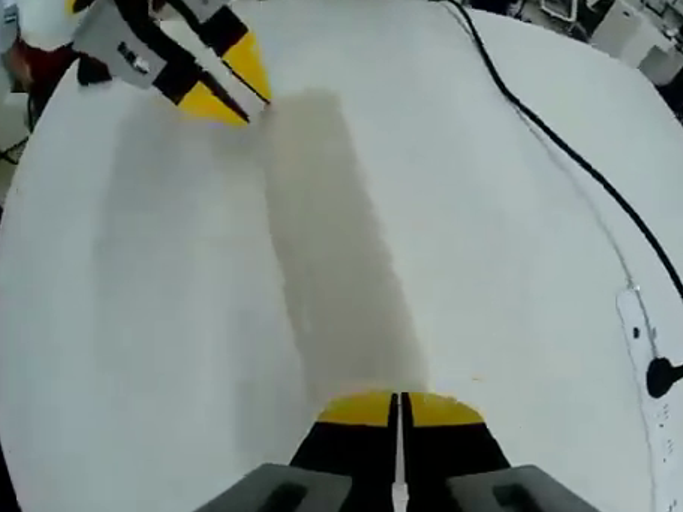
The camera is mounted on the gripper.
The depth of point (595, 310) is 182 millimeters.
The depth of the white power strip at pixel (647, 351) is 168 millimeters.
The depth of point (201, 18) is 122 millimeters.
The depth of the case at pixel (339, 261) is 185 millimeters.
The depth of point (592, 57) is 368 millimeters.
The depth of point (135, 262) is 176 millimeters.
